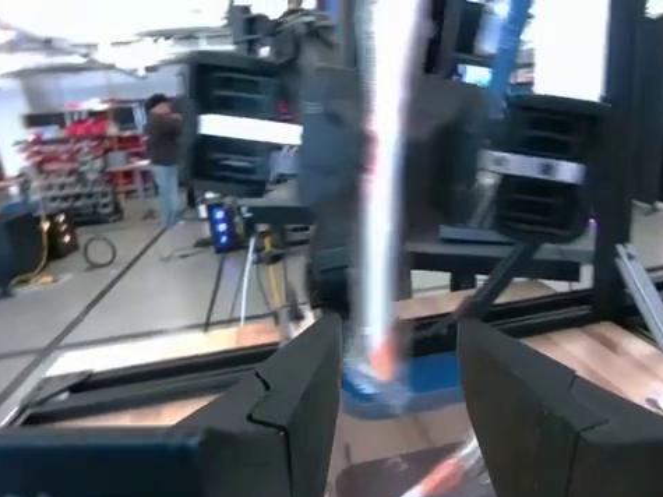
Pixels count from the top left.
1. Along the approach direction, how far must the gripper still advance to reach the blurred blue-ended toothbrush at (369,210)? Use inches.
1.3
2. What lateral correction lines the TCP up with the blurred blue-ended toothbrush at (369,210)? Use inches.
0.3 to the left
3. If I want the jaws centered on the blurred blue-ended toothbrush at (369,210) vertically in the wrist view, how far up or down do I go? Use inches.
0.9 up
